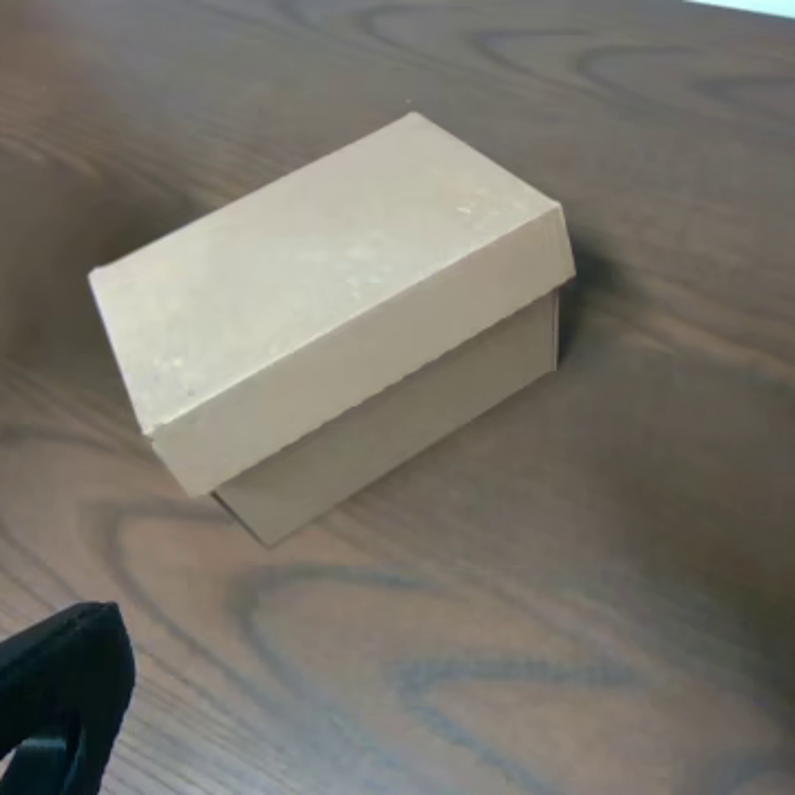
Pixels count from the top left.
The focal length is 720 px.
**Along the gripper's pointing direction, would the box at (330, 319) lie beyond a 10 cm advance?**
Yes

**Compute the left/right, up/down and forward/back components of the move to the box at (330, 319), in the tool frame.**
Left by 5.6 cm, down by 2.2 cm, forward by 20.6 cm

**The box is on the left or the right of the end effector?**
left

